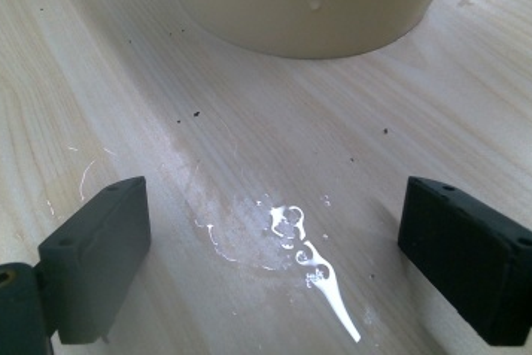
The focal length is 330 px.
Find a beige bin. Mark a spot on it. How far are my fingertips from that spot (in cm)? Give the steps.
Where the fingertips would meet: at (270, 194), depth: about 11.2 cm
Beige bin: at (295, 27), depth: about 12.9 cm
Ahead = object depth - fingertip depth = 12.9 - 11.2 = 1.7 cm
Right of the fingertips: about 1.1 cm
Down from the fingertips: about -6.5 cm
Distance = sqrt(ahead^2 + right^2 + down^2) = sqrt(1.7^2 + 1.1^2 + (-6.5)^2) = 6.8 cm
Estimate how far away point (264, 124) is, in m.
0.125
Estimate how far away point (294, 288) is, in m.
0.096
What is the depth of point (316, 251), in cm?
10.1
